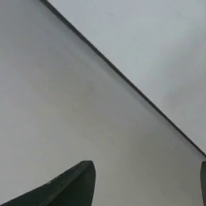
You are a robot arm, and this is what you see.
Which one is farther, camera-wise: the point at (196, 72) or the point at (205, 4)? Reply in plain English.
The point at (196, 72).

How much deeper does the point at (117, 113) sit in the image than the point at (147, 32) in millimeters? Reply in plain English.
Depth difference is 87 mm.

the depth at the point at (81, 15) in millimeters? Reply in plain English.
The point at (81, 15) sits about 243 mm away.

What's the distance between the point at (147, 32) and the point at (196, 72) in millimeters? Reply in plain English.
44 mm

Under 170 mm from the camera, the point at (118, 26)?
No.

distance from the point at (205, 4) to the point at (118, 26) in millimeters? Reply in plain English.
Close to 71 mm.

How far into the scene is the point at (142, 78), counting from the camera in millimeters? Reply in plain English.
It's 246 mm away.

